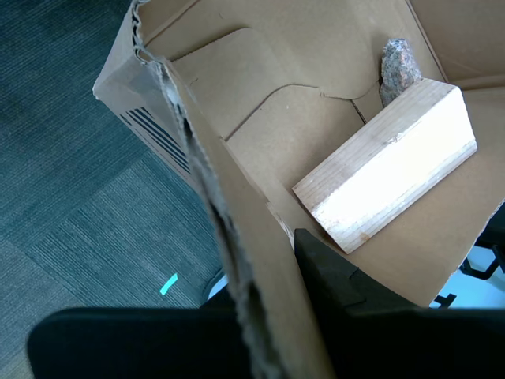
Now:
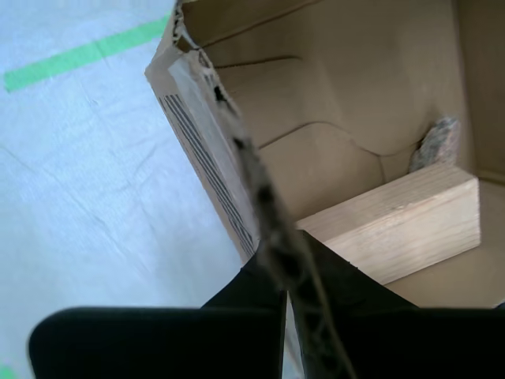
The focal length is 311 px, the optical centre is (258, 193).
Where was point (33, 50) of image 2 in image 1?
out of view
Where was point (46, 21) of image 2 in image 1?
out of view
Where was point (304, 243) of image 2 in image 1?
on the gripper
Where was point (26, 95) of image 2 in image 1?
out of view
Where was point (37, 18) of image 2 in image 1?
out of view
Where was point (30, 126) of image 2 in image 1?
out of view
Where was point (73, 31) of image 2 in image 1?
out of view
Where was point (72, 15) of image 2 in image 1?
out of view
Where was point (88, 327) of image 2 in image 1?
on the gripper
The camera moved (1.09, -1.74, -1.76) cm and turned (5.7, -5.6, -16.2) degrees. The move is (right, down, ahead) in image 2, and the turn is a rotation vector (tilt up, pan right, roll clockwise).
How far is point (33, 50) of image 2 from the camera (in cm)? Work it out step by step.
Match in image 1: out of view, so can't triangulate
Depth ≈ 22.5 cm
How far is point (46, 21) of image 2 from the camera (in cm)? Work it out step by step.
Match in image 1: out of view, so can't triangulate
Depth ≈ 22.8 cm
